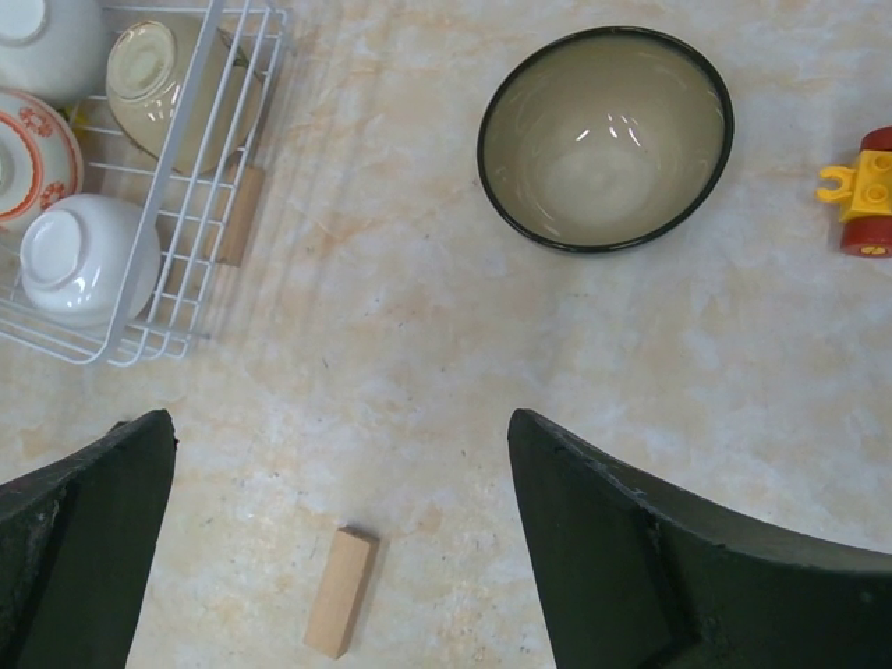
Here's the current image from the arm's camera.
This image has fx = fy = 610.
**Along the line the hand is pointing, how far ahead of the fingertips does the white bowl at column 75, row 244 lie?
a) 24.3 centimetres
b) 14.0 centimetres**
a

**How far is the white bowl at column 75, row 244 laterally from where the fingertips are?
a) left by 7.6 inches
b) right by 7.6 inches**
a

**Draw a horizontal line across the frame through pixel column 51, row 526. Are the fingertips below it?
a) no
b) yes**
a

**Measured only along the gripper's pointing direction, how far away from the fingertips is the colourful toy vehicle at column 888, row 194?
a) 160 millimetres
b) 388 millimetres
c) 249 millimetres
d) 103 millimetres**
a

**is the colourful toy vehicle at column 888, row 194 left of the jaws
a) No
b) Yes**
a

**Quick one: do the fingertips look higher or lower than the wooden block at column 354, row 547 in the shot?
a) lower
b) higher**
b

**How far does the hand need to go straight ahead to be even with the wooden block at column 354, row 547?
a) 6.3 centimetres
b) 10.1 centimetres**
a

